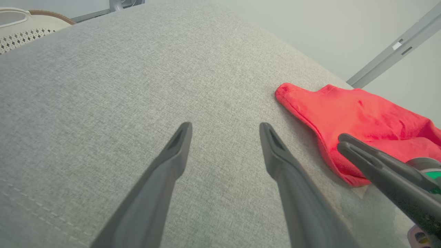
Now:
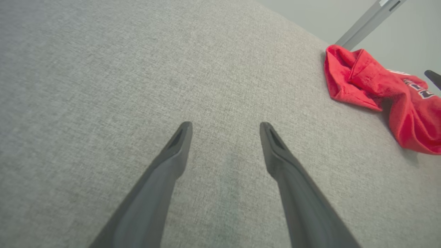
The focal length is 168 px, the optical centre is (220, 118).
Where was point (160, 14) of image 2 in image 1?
[214, 51]
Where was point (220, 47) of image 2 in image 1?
[258, 80]
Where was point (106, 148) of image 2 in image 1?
hidden
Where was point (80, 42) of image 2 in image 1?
[163, 68]
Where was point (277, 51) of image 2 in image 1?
[301, 86]
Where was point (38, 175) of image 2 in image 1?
[141, 159]
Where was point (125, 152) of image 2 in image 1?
[197, 151]
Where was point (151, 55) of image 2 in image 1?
[211, 83]
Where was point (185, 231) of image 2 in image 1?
[235, 214]
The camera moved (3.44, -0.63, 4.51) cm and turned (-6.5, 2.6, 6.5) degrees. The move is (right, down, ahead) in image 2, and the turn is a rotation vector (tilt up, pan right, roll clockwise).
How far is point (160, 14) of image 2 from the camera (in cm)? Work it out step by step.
In image 1: (214, 51)
Lens distortion: small
Without the rotation = (214, 51) rotated by (6.5, -2.6, -6.5) degrees = (197, 29)
Parallax in x = 197 - 160 = 37 px
Pixels from centre = 197 - 220 = -23 px
Depth = (focal length × move right - pixels from centre × move ahead) / parallax = (168 × 3.44 - (-23) × 4.51) / 37 = (577.92 - (-103.73)) / 37 = 681.65 / 37 = 18.4 cm
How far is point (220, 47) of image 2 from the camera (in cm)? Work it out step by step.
In image 1: (258, 80)
Lens distortion: small
Without the rotation = (258, 80) rotated by (6.5, -2.6, -6.5) degrees = (245, 56)
Parallax in x = 245 - 220 = 25 px
Pixels from centre = 245 - 220 = 25 px
Depth = (focal length × move right - pixels from centre × move ahead) / parallax = (168 × 3.44 - 25 × 4.51) / 25 = (577.92 - 112.75) / 25 = 465.17 / 25 = 18.6 cm
